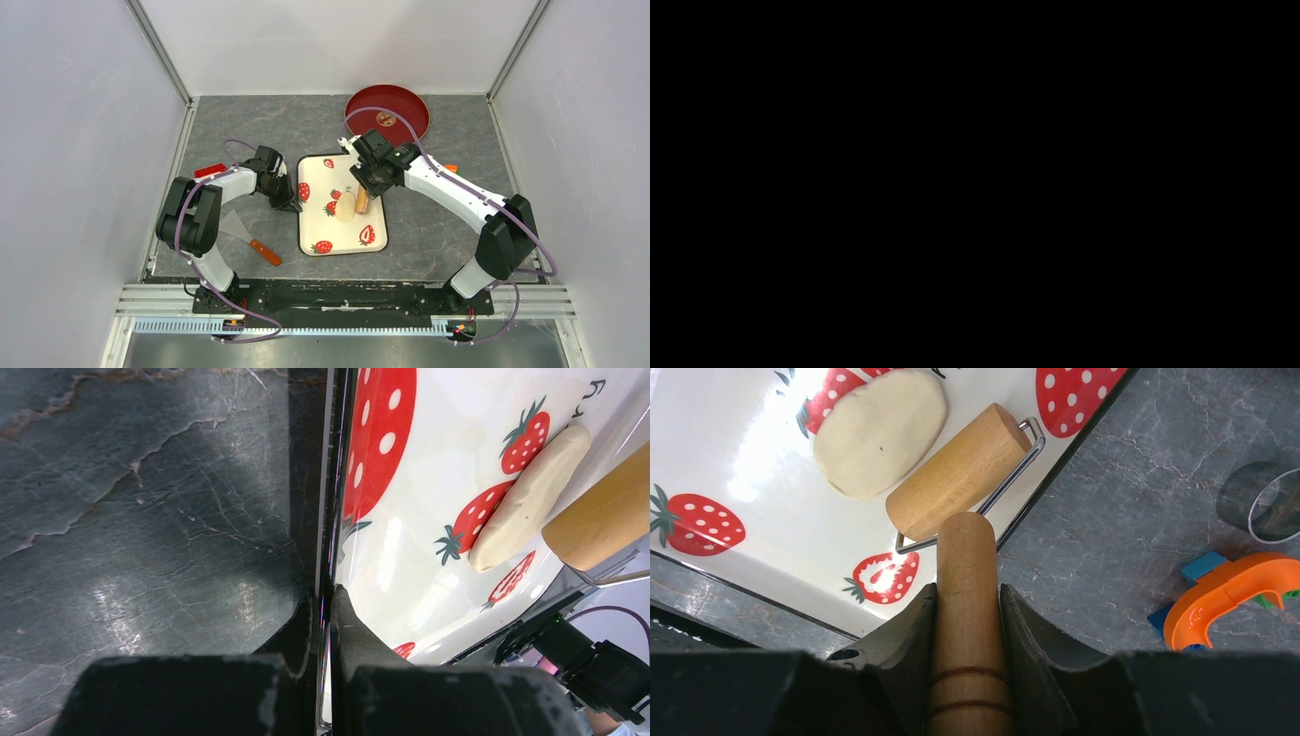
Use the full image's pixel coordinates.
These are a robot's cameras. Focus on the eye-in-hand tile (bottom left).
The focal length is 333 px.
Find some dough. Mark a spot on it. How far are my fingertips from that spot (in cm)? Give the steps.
Where the fingertips would meet: pixel (325, 594), depth ≈ 14.9 cm
Dough: pixel (528, 497), depth ≈ 18.6 cm
Forward = object depth − fingertip depth = 18.6 − 14.9 = 3.7 cm
Right of the fingertips ≈ 11.4 cm
Down from the fingertips ≈ -5.0 cm
Distance = √(forward² + right² + down²) = √(3.7² + 11.4² + (-5.0)²) = 13.0 cm
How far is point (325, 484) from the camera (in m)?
0.118
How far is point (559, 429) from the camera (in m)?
0.174
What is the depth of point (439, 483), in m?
0.149
